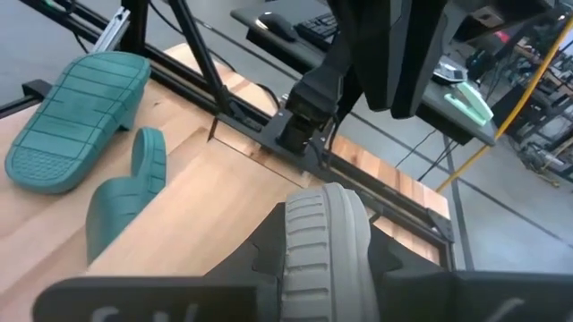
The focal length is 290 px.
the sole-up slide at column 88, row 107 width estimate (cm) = 9.8
